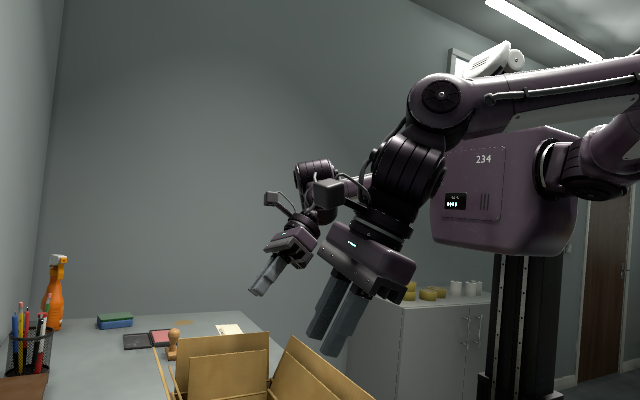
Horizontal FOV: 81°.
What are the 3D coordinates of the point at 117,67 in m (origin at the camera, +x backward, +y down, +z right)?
(-1.506, -0.531, -0.811)

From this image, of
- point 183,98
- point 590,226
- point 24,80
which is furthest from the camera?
point 590,226

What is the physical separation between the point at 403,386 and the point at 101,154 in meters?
1.65

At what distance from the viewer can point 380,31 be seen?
2.16m

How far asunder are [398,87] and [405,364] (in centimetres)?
151.4

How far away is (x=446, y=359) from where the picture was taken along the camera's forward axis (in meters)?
1.88

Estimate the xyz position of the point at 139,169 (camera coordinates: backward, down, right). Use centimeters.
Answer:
(-155.4, -12.6, -74.6)

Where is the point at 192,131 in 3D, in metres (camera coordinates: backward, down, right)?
(-1.655, -0.301, -0.561)

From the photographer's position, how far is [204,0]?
166.8 cm

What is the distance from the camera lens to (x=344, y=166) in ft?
6.74

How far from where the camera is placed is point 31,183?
1.18 meters

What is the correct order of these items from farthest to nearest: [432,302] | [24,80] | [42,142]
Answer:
[432,302], [42,142], [24,80]

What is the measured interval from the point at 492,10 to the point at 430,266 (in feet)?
5.30

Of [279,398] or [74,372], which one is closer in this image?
[279,398]

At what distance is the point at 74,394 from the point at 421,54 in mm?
2313

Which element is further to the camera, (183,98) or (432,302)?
(432,302)

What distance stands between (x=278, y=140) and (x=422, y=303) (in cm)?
108.1

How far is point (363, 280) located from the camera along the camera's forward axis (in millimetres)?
375

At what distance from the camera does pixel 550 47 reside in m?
2.67

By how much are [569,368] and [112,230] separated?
12.187 feet

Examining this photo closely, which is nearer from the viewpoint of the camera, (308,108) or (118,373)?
(118,373)

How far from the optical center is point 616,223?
11.906ft

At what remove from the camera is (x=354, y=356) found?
2030 mm
